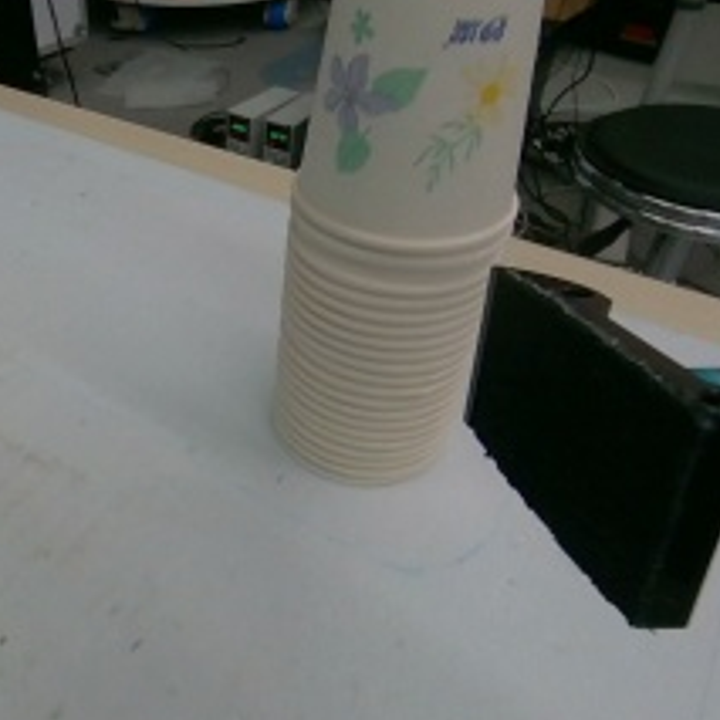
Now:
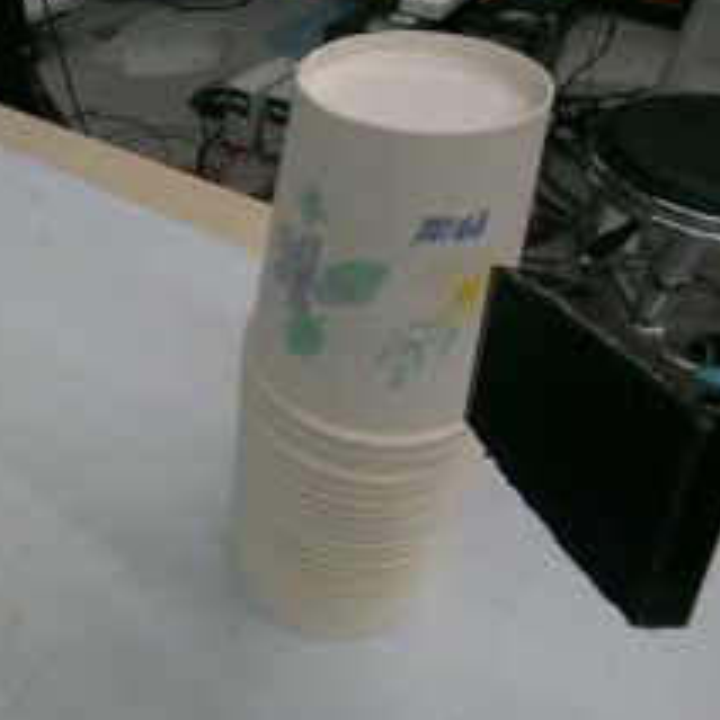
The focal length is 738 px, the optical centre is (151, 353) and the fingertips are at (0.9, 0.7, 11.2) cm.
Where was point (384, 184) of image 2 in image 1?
out of view
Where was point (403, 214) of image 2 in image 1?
[439, 18]
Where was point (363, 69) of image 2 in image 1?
out of view
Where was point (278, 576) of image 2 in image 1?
[321, 419]
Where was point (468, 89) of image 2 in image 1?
out of view
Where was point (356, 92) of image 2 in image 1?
out of view
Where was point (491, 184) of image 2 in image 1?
out of view
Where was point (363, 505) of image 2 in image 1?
[403, 319]
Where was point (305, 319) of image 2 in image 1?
[354, 135]
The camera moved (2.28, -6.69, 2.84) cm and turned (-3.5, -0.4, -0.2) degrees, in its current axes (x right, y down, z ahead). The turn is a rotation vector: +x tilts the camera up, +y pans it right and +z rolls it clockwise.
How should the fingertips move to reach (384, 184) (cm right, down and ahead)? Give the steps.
In image 1: out of view, so can't triangulate
Depth ≈ 14.8 cm
Right of the camera = (x − centre x) × depth / focal length = (384 − 151) × 14.8 / 738 = 4.7 cm
Down from the camera = (y − centre y) × depth / focal length = (184 − 353) × 14.8 / 738 = -3.4 cm
Offset = (right, down, depth) − fingertips = (4.7, -3.4, 14.8) − (0.9, 0.7, 11.2) = (3.8, -4.1, 3.6) cm
Between the fingers? no
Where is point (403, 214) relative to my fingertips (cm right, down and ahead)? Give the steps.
In image 1: (439, 18)
Lens distortion: small
With the camera's turn undone = (439, 18) rotated by (3.5, 0.4, 0.2) degrees = (455, -38)
Parallax in y = -38 − 214 = -252 px
Pixels from centre = -38 − 353 = -391 px
Depth = (focal length × move down − pixels from centre × move ahead) / parallax = (738 × (-6.69) − (-391) × 2.84) / (-252) = (-4937.22 − (-1110.44)) / (-252) = -3826.78 / (-252) = 15.2 cm
Right of the camera = (x − centre x) × depth / focal length = (403 − 151) × 15.2 / 738 = 5.2 cm
Down from the camera = (y − centre y) × depth / focal length = (214 − 353) × 15.2 / 738 = -2.9 cm
Offset = (right, down, depth) − fingertips = (5.2, -2.9, 15.2) − (0.9, 0.7, 11.2) = (4.3, -3.6, 4.0) cm
Between the fingers? no
